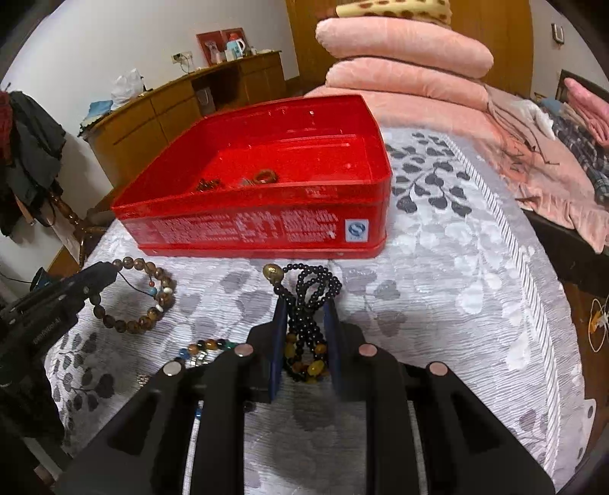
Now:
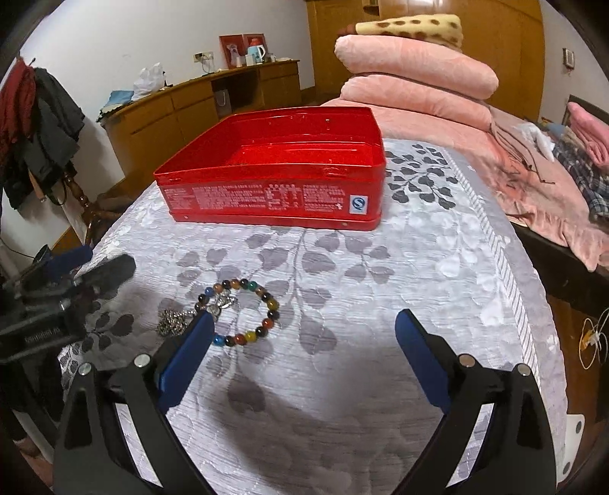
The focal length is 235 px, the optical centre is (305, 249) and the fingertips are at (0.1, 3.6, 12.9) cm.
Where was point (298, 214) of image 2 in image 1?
[281, 246]
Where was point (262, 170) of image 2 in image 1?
[226, 198]
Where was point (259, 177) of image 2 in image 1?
[224, 206]
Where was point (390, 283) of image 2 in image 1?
[402, 333]
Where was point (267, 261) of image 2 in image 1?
[246, 310]
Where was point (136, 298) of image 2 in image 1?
[113, 354]
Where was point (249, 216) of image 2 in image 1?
[222, 249]
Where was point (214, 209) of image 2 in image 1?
[181, 243]
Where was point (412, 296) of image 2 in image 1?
[429, 348]
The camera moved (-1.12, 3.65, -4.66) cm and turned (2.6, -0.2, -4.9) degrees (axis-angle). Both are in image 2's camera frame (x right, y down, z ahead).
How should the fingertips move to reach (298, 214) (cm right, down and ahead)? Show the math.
Match in image 1: (281, 246)
Lens distortion: small
With the camera's turn undone = (281, 246) rotated by (-2.6, 0.2, 4.9) degrees = (282, 255)
Shift in y = 255 - 214 = 41 px
Pixels from centre = 255 - 249 = 6 px
Depth = (focal length × move down - pixels from centre × move ahead) / shift = (235 × 3.65 - 6 × (-4.66)) / 41 = (857.75 - (-27.96)) / 41 = 885.71 / 41 = 21.6 cm
Right of the camera = (x - centre x) × depth / focal length = (298 - 305) × 21.6 / 235 = -0.6 cm
Down from the camera = (y - centre y) × depth / focal length = (214 - 249) × 21.6 / 235 = -3.2 cm
From the fingertips = (right, down, depth) - fingertips = (-0.6, -3.2, 21.6) - (0.1, 3.6, 12.9) = (-0.7, -6.8, 8.7) cm
Between the fingers? no
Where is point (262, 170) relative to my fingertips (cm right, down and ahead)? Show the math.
Match in image 1: (226, 198)
Lens distortion: small
With the camera's turn undone = (226, 198) rotated by (-2.6, 0.2, 4.9) degrees = (232, 203)
Shift in y = 203 - 170 = 33 px
Pixels from centre = 203 - 249 = -46 px
Depth = (focal length × move down - pixels from centre × move ahead) / shift = (235 × 3.65 - (-46) × (-4.66)) / 33 = (857.75 - 214.36) / 33 = 643.39 / 33 = 19.5 cm
Right of the camera ≈ -3.8 cm
Down from the camera ≈ -6.9 cm
From the fingertips = (right, down, depth) - fingertips = (-3.8, -6.9, 19.5) - (0.1, 3.6, 12.9) = (-3.9, -10.5, 6.6) cm
Between the fingers? no
